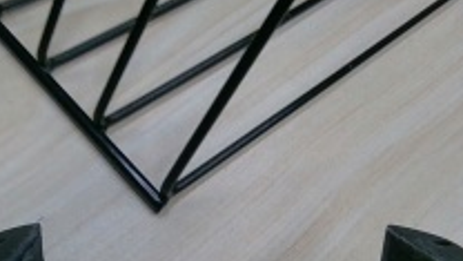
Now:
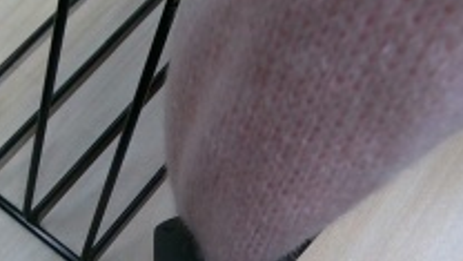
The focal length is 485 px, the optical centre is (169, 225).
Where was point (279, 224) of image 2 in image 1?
moved
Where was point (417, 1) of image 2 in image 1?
out of view
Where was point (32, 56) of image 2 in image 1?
out of view
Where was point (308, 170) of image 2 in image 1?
out of view
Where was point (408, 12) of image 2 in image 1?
out of view
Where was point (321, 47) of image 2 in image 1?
out of view
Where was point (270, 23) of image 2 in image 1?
out of view
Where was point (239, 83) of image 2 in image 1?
out of view
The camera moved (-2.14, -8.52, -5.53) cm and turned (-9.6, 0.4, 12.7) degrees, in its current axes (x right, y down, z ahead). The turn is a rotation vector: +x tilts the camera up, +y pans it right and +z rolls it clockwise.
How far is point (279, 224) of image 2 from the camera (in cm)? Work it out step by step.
Same point in image 1: it moved, so can't triangulate
Depth ~ 8.1 cm
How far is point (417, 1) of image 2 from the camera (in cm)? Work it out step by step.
Same point in image 1: out of view, so can't triangulate
Depth ~ 5.8 cm
